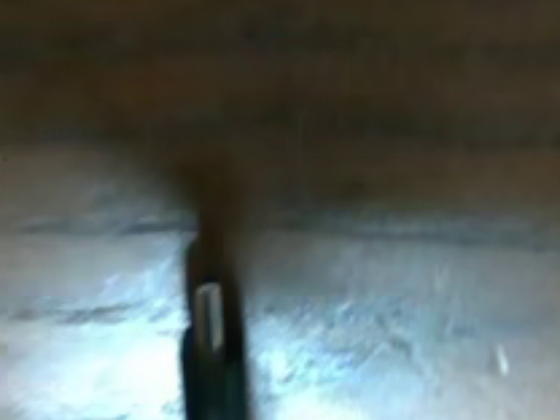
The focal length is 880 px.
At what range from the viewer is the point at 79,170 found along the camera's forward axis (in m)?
0.084

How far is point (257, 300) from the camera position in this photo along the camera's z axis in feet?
0.300

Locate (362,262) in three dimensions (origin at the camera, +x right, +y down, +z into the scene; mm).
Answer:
(8, 5, 90)

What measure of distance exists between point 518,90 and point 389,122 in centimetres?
1.2

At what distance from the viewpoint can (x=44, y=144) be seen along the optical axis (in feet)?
0.269

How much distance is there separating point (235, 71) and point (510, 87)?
0.084 ft

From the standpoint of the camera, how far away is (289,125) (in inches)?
3.24

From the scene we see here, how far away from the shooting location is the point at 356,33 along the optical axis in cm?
7.9

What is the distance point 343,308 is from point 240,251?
0.042ft

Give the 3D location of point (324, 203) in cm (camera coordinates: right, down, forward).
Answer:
(0.4, -0.1, 8.6)

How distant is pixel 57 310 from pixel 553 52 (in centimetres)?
5.5

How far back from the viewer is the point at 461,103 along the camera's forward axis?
3.24 inches

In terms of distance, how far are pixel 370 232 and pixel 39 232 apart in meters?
0.033

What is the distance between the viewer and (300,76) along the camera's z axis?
8.0 centimetres

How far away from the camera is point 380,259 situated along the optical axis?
0.090 m

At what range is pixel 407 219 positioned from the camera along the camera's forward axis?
88 millimetres

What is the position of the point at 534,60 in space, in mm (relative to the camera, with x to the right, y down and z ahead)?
(23, -14, 81)
